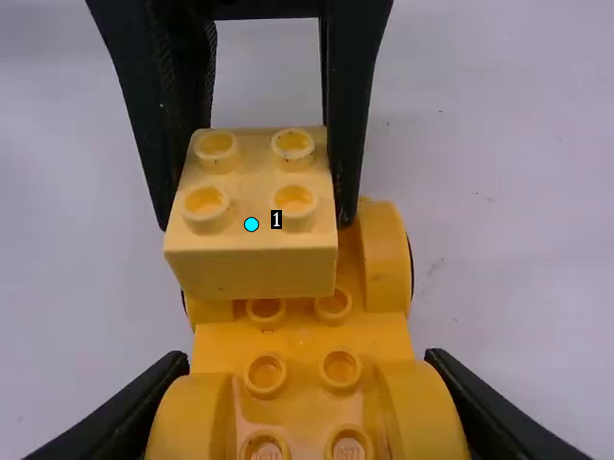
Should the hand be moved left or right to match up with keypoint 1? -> left
